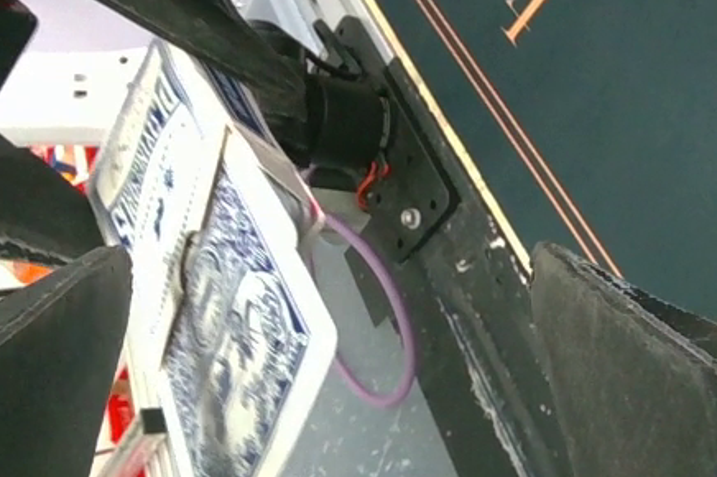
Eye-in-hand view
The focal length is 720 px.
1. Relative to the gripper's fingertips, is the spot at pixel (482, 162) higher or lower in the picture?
Higher
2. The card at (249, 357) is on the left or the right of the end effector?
Left
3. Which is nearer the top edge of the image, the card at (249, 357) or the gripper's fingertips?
The gripper's fingertips
